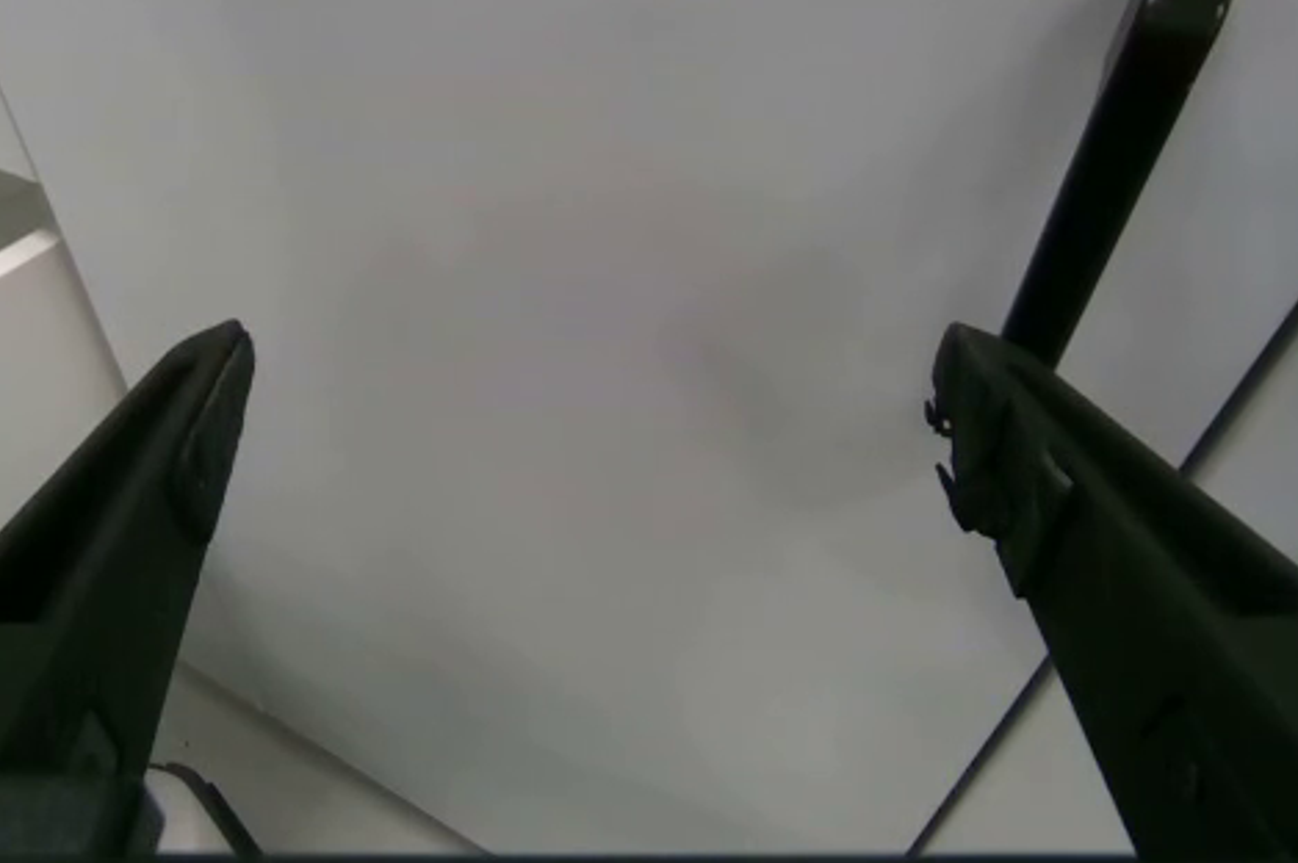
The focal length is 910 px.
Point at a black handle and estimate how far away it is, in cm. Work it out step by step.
Pixel: (1122, 153)
Edge pixels: (1084, 136), (1156, 164)
Size in pixels = sqrt((1156 - 1084)^2 + (164 - 136)^2) = 77 px
Real size: about 1.2 cm
Depth = focal length * real size / size in pixels = 910 * 1.2 / 77 = 14.2 cm
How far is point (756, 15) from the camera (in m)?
0.17
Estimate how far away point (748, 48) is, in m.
0.17
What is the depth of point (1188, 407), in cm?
17.8
